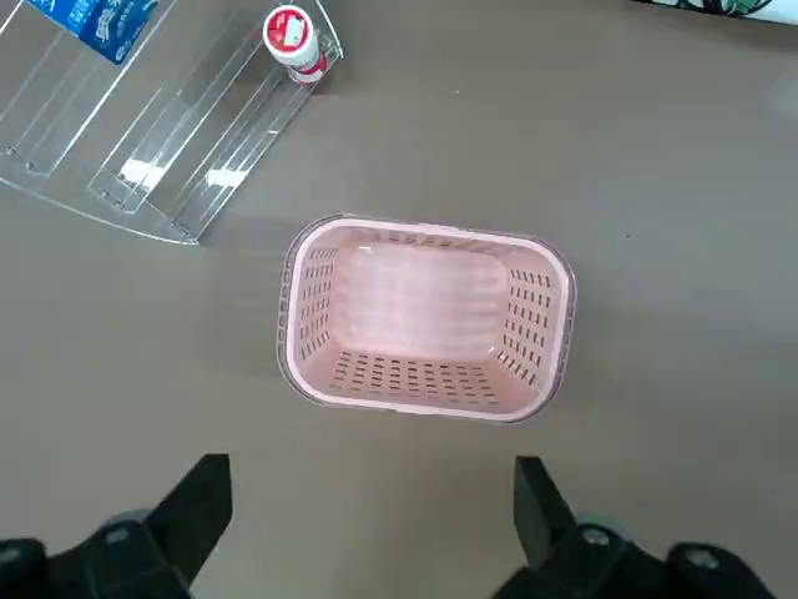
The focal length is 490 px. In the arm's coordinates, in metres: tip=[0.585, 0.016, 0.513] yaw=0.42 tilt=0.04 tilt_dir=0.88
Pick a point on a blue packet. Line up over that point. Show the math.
Blue packet: pixel (102, 19)
Going straight down, the gripper lands at: (387, 303)
Gap right in the picture ≈ -0.226 m
Gap up in the picture ≈ 0.257 m
Picture right, in the arm's axes = (cos(yaw), sin(yaw)) = (cos(0.42), sin(0.42)) = (0.913, 0.408)
Picture up, in the arm's axes = (-sin(yaw), cos(yaw)) = (-0.408, 0.913)
Move = gap right × picture right + gap up × picture up = -0.226 × (0.913, 0.408) + 0.257 × (-0.408, 0.913) = (-0.311, 0.142) m
New position = tip + move = (0.585, 0.016) + (-0.311, 0.142) = (0.274, 0.158) m
Length of the move = √((-0.311)² + 0.142²) = 0.342 m
Lined up to begin with (within 0.02 m)? 0.342 ≥ 0.02, so no
